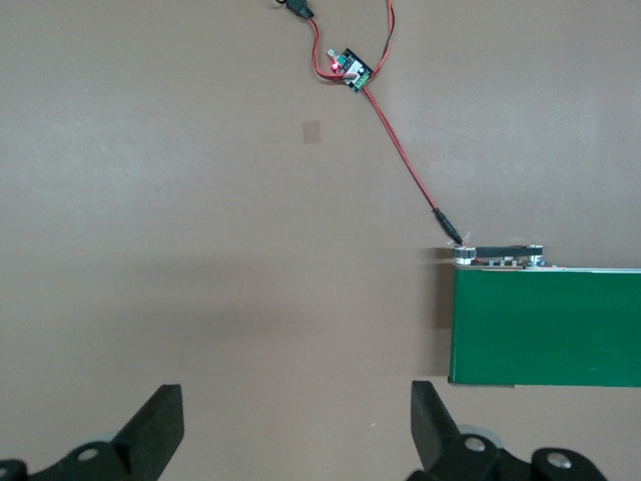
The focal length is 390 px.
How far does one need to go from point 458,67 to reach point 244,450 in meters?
0.637

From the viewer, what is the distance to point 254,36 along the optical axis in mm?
523

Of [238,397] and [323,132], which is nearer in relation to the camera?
[323,132]

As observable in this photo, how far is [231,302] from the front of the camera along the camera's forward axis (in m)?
0.569

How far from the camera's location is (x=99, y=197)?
55.9 centimetres

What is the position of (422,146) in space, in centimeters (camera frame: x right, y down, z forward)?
(13.5, -13.4, 53.0)

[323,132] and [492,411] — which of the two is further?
[492,411]

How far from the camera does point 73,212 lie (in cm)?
56.4

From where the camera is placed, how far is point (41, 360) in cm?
59.4

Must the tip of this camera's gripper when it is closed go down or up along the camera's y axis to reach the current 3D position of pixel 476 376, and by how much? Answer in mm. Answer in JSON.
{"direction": "down", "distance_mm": 105}

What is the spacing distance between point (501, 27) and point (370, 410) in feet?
1.849

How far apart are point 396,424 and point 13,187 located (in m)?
0.664

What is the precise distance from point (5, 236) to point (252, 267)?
0.373 metres

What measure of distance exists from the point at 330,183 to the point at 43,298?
0.465 m

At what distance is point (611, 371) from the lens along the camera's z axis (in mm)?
480

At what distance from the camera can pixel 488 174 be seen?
531 mm

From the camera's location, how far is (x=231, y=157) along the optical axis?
54.4 cm

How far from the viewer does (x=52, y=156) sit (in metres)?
0.555

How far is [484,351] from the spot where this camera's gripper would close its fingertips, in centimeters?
39.5

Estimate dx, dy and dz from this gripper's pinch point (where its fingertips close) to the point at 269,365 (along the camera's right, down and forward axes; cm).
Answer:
(-7.0, 11.7, 41.4)

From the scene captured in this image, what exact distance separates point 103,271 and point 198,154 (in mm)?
226

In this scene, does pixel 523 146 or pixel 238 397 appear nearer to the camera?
pixel 523 146

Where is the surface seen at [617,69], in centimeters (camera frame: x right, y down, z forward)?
(38.6, -23.0, 50.6)

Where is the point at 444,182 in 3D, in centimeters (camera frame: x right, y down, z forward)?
(16.6, -8.5, 53.5)

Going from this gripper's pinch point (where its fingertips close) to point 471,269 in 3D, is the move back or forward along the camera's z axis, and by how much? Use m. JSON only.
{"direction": "forward", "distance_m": 0.314}
